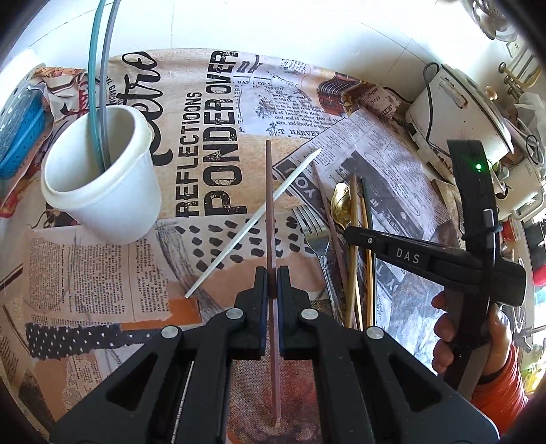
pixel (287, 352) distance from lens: 6 cm
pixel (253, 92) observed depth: 29 cm
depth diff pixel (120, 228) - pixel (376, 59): -16 cm
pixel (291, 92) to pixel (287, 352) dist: 37 cm
